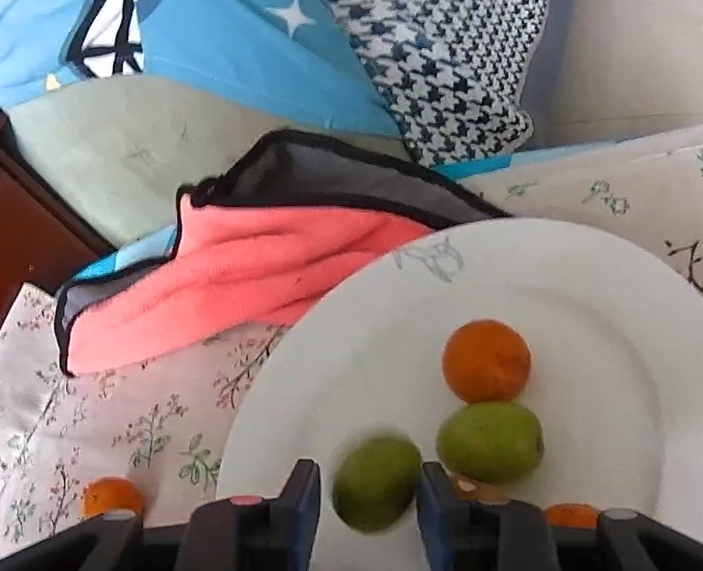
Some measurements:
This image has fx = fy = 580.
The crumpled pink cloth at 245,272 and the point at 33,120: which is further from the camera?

point at 33,120

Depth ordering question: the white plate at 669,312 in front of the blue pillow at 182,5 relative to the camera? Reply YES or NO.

YES

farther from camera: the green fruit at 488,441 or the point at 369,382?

point at 369,382

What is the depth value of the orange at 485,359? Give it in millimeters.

193

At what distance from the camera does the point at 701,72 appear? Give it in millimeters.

710

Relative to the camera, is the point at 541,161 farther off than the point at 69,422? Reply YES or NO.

NO

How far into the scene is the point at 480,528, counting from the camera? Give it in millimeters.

94

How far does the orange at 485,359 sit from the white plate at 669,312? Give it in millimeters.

69

